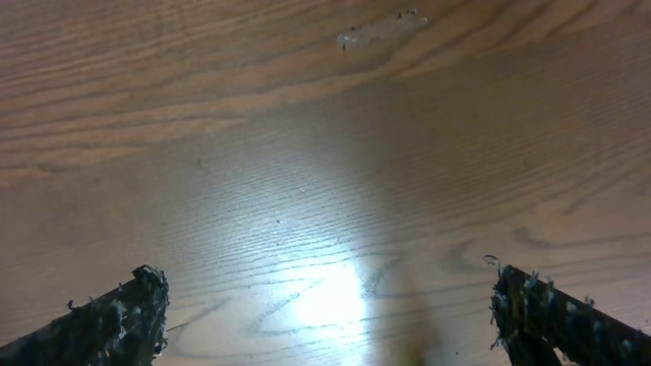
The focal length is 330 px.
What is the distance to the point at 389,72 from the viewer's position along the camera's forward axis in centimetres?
30.1

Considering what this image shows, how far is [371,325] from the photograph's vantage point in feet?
1.23

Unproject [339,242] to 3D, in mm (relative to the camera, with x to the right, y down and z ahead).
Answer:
(18, 64, 345)

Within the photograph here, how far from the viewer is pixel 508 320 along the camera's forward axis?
0.09 m

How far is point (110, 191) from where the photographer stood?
324 mm

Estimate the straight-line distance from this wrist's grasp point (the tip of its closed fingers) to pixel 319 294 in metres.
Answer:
0.28

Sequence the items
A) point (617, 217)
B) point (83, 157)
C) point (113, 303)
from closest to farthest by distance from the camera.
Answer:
point (113, 303)
point (83, 157)
point (617, 217)

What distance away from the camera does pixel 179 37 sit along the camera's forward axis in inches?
11.36

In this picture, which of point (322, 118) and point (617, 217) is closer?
point (322, 118)

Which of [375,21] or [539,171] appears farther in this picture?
[539,171]

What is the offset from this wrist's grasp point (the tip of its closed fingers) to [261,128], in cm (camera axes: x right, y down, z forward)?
(-5.7, -8.5, 21.7)

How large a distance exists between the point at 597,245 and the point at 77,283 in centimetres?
55.9

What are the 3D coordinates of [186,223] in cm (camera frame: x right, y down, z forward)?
(-13.8, 4.2, 33.5)

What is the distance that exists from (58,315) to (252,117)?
1.016 ft

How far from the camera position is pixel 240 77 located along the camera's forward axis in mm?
299

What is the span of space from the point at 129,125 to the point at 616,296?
1.803 ft

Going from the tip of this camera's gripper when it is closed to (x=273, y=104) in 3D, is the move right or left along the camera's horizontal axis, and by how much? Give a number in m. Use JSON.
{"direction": "left", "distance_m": 0.045}

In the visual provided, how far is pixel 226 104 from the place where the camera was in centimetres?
30.5

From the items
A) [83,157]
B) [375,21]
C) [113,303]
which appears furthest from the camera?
[83,157]

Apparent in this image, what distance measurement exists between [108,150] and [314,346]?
0.988ft

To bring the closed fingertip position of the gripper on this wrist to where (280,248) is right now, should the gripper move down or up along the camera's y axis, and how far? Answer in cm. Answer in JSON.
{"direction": "down", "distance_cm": 3.5}

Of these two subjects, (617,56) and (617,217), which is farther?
(617,217)

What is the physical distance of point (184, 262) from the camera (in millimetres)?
347

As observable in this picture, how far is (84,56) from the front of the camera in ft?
0.95

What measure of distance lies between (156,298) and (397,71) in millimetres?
273

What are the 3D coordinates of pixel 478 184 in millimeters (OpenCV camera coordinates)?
(157, 3, 331)
